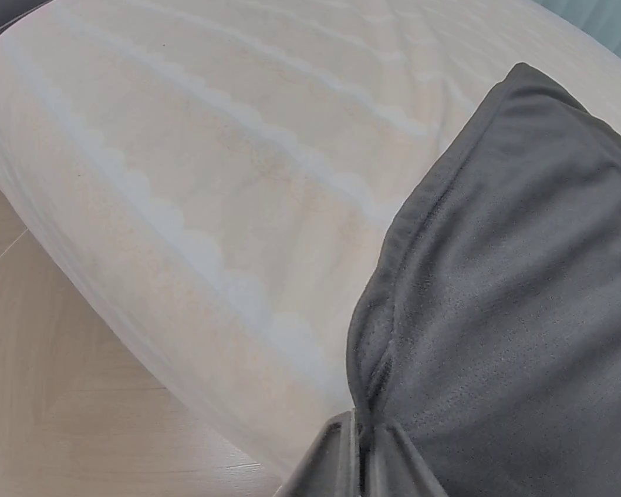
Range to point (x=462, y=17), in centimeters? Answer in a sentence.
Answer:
In this image, the depth of point (x=462, y=17) is roughly 36.1cm.
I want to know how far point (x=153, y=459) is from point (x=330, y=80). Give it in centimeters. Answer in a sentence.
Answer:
Going straight from point (x=153, y=459) to point (x=330, y=80) covers 58.6cm.
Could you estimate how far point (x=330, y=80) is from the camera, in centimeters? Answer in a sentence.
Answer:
The depth of point (x=330, y=80) is 21.2cm.
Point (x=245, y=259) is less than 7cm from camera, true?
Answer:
no
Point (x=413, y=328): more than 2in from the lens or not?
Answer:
yes
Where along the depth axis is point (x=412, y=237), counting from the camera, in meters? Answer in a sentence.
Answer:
The distance between the lens and point (x=412, y=237) is 0.138m.
